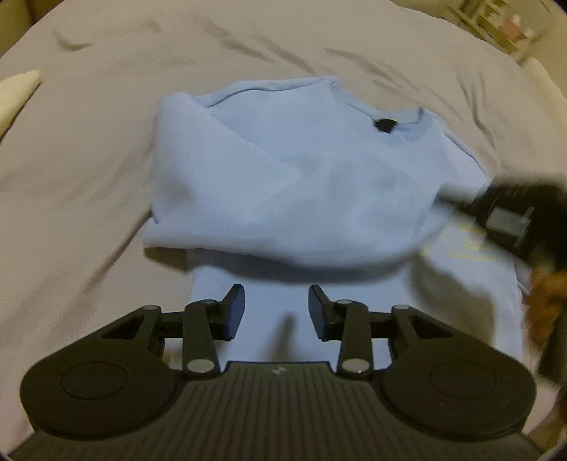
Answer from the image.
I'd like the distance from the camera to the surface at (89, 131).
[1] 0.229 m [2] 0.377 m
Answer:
1
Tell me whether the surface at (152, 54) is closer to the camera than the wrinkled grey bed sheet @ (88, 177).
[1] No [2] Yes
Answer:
1
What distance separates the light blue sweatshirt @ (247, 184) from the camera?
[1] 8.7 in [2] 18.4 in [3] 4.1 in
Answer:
1
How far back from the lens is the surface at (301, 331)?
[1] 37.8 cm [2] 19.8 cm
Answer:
2
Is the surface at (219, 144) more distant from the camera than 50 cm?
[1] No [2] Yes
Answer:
1
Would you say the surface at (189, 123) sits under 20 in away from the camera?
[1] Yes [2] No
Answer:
1
